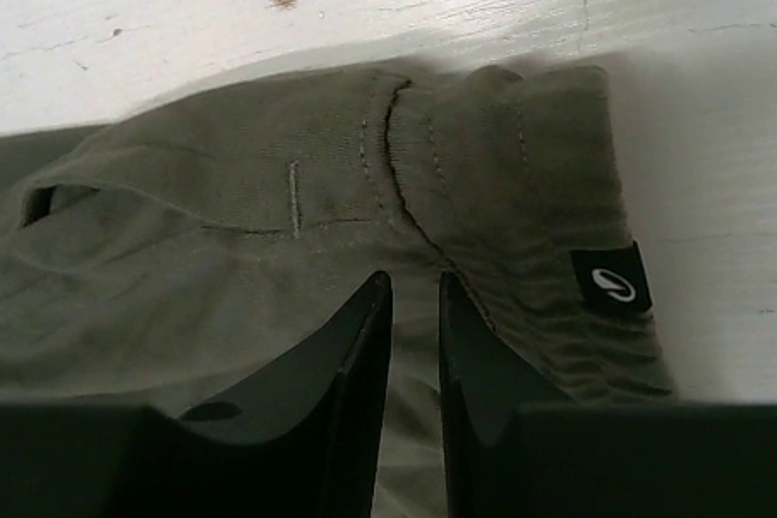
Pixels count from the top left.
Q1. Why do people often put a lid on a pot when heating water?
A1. A lid keeps the heat in, so the water boils faster.

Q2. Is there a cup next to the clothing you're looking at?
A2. No, there isn't

Q3. Which way should the end effector shift to line up with the shorts at [234, 218], left or right?
A3. left

Q4. does the tool need to go right to center on the small black label at [609, 278]
A4. yes

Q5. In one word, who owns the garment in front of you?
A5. Unknown

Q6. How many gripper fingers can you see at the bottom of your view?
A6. Two fingers

